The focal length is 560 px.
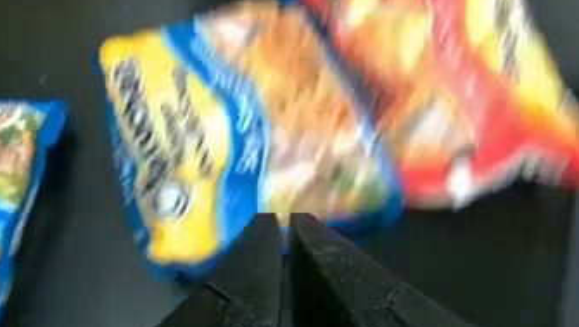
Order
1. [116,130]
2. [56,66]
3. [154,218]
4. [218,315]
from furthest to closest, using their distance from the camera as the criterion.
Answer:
[56,66] → [116,130] → [154,218] → [218,315]

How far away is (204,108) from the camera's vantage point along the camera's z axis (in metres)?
0.264

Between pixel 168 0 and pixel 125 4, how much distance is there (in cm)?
2.6

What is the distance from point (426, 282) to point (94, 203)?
0.158m

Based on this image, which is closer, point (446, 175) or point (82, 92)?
point (446, 175)

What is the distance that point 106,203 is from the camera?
10.59 inches

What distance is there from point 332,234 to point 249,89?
0.594 ft

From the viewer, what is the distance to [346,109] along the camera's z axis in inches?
10.23

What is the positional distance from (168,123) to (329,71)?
0.080 meters

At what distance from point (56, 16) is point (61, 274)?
160mm

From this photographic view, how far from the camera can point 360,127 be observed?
0.837 feet

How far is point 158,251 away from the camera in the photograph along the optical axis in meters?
0.231

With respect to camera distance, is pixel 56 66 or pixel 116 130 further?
pixel 56 66

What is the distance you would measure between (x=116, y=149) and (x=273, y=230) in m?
0.195

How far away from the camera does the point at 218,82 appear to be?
10.69 inches

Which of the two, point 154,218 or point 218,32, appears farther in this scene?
point 218,32

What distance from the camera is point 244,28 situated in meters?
0.288

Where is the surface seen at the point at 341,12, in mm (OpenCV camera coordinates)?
(25, -74, 281)

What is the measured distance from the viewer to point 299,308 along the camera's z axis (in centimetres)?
9.5

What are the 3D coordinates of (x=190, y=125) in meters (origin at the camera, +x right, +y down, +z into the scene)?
(-0.046, -0.018, 0.260)

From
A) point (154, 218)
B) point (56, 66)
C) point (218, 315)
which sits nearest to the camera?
point (218, 315)

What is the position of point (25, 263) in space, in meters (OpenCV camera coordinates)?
(-0.123, 0.046, 0.253)

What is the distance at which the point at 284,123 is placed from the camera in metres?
0.258
